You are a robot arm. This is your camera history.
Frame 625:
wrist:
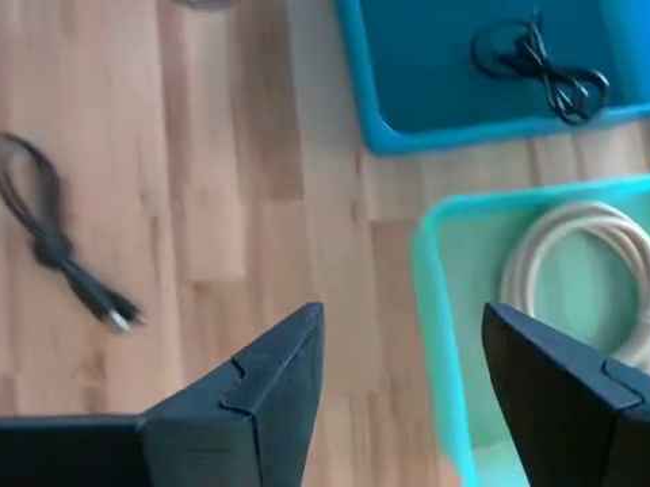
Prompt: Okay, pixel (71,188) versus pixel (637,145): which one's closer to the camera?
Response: That would be pixel (71,188).

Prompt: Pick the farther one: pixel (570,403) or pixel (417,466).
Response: Pixel (417,466) is further away.

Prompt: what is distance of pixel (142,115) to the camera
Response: Around 30.5 centimetres.

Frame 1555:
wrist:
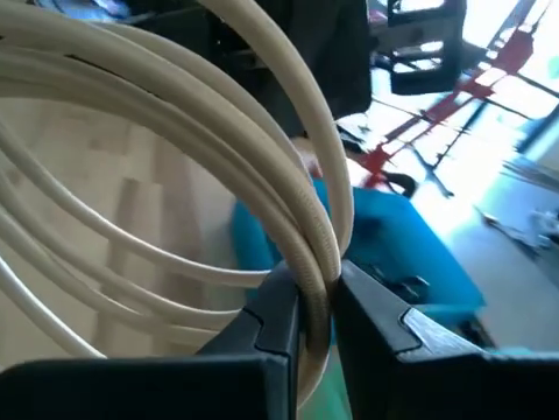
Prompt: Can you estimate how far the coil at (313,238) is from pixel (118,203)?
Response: ~36.1 centimetres

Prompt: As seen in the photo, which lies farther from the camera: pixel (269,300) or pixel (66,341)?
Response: Pixel (66,341) is deeper.

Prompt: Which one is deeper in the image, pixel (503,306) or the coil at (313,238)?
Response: I think pixel (503,306).

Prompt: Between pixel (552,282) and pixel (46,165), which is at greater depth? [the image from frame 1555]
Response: That would be pixel (552,282).

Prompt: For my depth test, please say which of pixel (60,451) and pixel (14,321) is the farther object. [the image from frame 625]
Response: Looks like pixel (14,321).

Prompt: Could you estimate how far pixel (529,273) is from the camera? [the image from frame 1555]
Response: Maybe 266.9 centimetres.

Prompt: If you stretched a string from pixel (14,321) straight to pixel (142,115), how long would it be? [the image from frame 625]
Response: Close to 15.0 centimetres.

